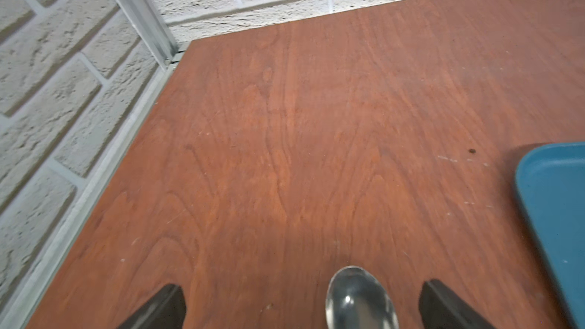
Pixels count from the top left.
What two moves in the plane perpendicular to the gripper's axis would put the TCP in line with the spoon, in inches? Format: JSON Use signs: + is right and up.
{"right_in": 1.1, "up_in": -1.4}
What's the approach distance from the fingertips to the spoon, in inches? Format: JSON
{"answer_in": 0.3}
